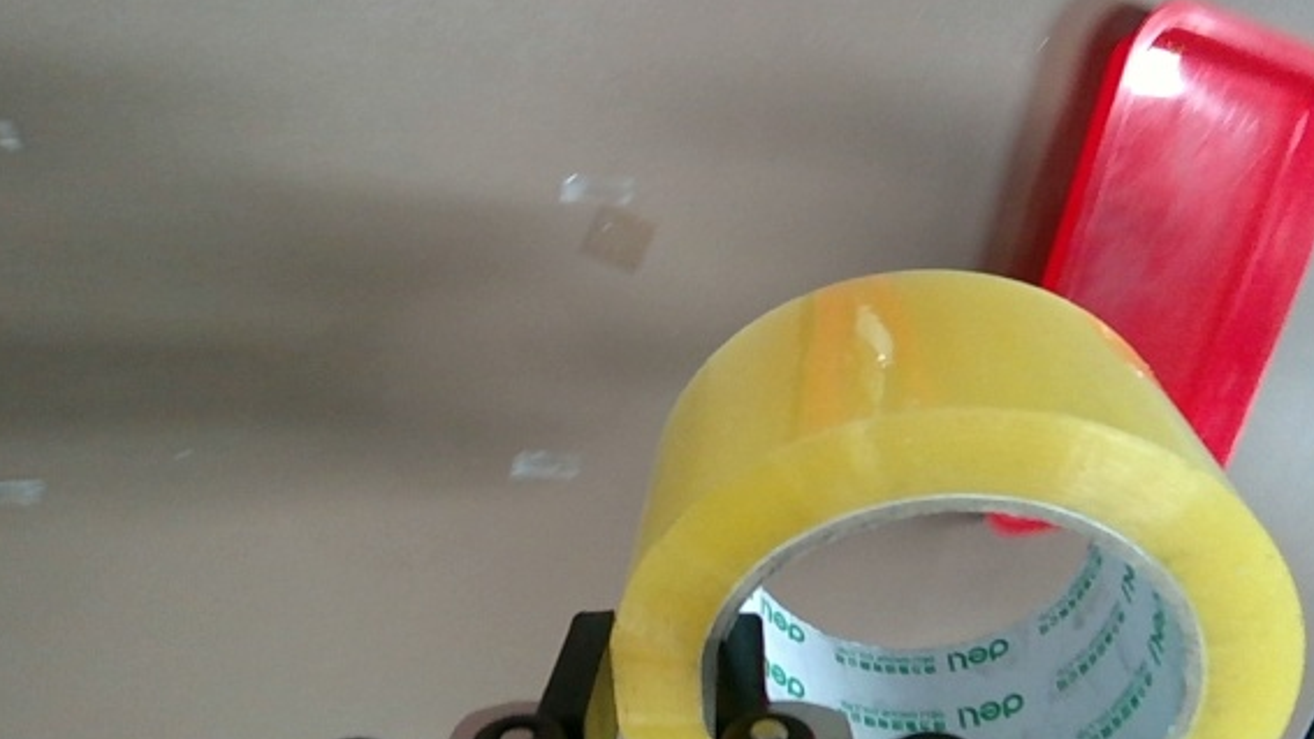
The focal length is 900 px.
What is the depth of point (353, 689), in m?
0.418
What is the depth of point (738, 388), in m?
0.144
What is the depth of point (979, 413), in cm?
11.7
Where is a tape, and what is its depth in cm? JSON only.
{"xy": [909, 394], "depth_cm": 12.1}
